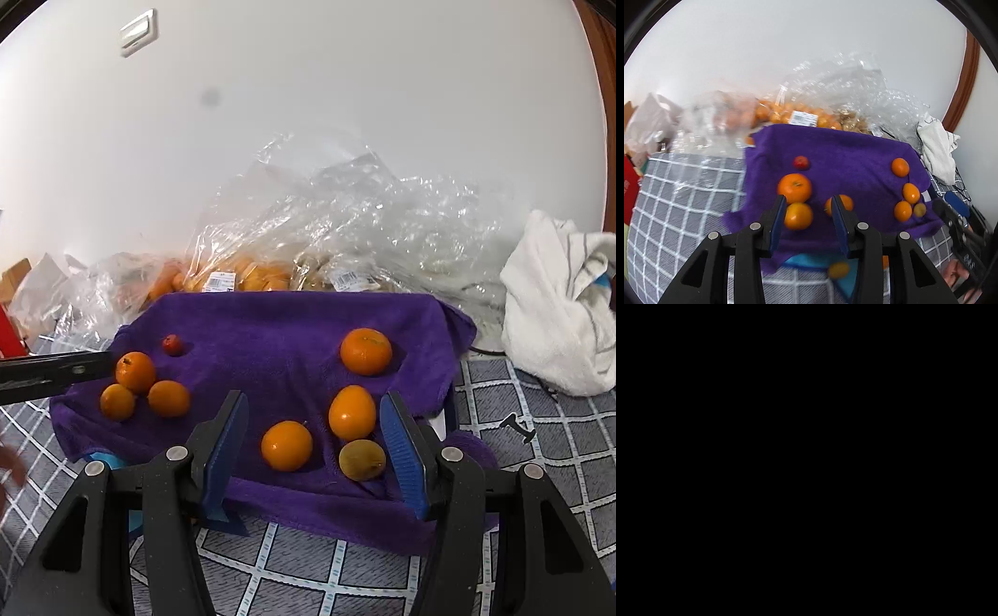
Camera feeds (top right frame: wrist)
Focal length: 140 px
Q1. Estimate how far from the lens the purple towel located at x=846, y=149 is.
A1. about 11.1 inches

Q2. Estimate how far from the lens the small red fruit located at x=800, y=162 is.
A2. about 8.9 inches

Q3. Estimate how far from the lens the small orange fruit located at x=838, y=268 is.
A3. about 5.0 inches

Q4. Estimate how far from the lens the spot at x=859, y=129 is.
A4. about 12.2 inches

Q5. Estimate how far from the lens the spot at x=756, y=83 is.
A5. about 12.9 inches

